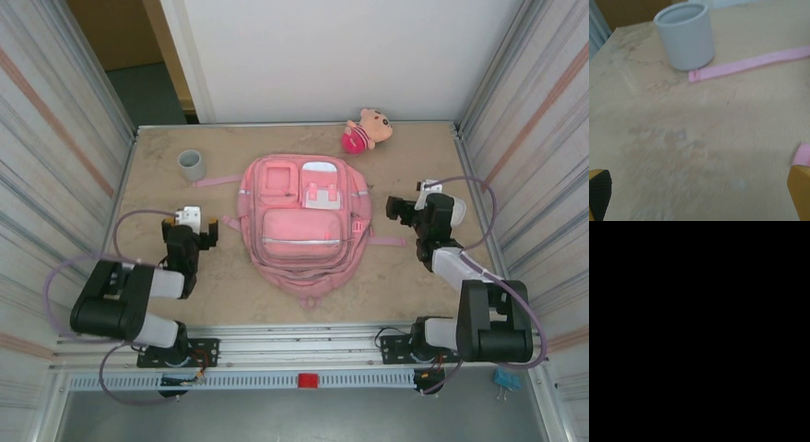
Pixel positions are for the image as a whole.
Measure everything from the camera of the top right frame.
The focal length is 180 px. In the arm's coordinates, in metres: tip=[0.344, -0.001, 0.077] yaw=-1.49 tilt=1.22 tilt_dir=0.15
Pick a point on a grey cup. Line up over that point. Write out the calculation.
Grey cup: at (685, 34)
Spot straight below the gripper: (715, 211)
Error right in the picture ≈ -0.016 m
Error up in the picture ≈ 0.182 m
Picture right, in the arm's axes = (cos(yaw), sin(yaw)) = (cos(-1.49), sin(-1.49)) = (0.081, -0.997)
Picture up, in the arm's axes = (-sin(yaw), cos(yaw)) = (0.997, 0.081)
Move = error right · picture right + error up · picture up = -0.016 · (0.081, -0.997) + 0.182 · (0.997, 0.081) = (0.180, 0.031) m
Target = tip + move = (0.344, -0.001) + (0.180, 0.031) = (0.524, 0.030) m
Length of the move = √(0.180² + 0.031²) = 0.183 m
Lined up before moving (within 0.02 m)? 0.183 ≥ 0.02, so no
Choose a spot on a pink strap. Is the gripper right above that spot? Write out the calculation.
Pink strap: at (761, 61)
Spot straight below the gripper: (715, 211)
Error right in the picture ≈ 0.077 m
Error up in the picture ≈ 0.181 m
Picture right, in the arm's axes = (cos(yaw), sin(yaw)) = (cos(-1.49), sin(-1.49)) = (0.081, -0.997)
Picture up, in the arm's axes = (-sin(yaw), cos(yaw)) = (0.997, 0.081)
Move = error right · picture right + error up · picture up = 0.077 · (0.081, -0.997) + 0.181 · (0.997, 0.081) = (0.187, -0.062) m
Target = tip + move = (0.344, -0.001) + (0.187, -0.062) = (0.531, -0.063) m
Length of the move = √(0.187² + (-0.062)²) = 0.197 m
Lined up (within 0.02 m)? 0.197 ≥ 0.02, so no
